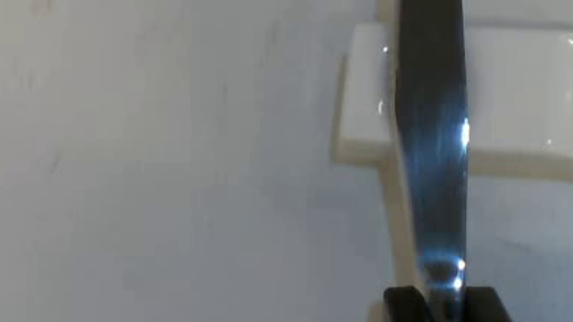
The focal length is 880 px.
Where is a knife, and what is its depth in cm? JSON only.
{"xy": [430, 85], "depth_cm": 17.6}
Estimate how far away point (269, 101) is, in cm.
23.9
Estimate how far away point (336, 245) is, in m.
0.23
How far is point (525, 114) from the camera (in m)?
0.22
